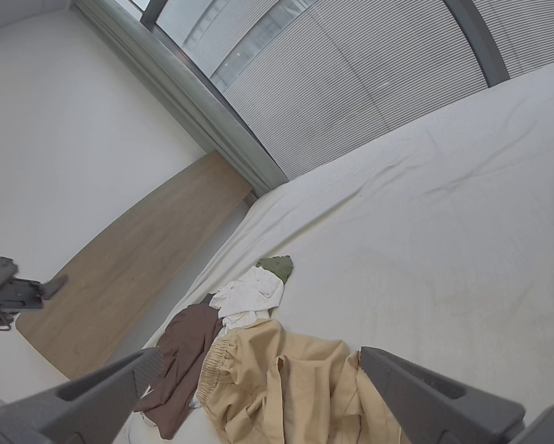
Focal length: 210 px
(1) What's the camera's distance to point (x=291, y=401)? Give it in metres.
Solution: 0.216m.
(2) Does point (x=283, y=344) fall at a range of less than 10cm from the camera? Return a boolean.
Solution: False
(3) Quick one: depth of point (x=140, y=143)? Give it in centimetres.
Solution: 111.2cm.
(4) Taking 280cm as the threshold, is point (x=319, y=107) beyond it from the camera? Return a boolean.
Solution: False
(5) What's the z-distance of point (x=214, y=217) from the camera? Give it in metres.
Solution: 1.219m.
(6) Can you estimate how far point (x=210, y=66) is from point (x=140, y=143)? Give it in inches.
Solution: 27.6in.
